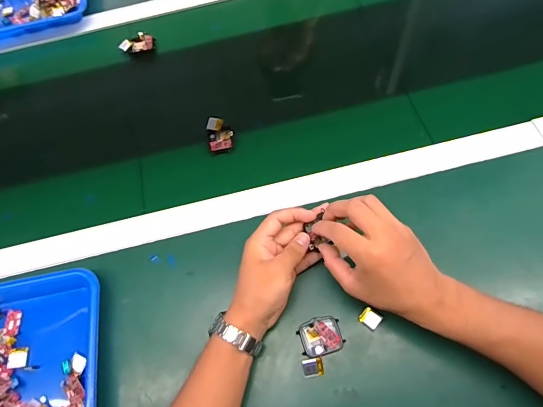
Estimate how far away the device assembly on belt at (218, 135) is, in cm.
54.4
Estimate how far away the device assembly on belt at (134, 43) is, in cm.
64.1
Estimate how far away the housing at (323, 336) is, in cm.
41.7
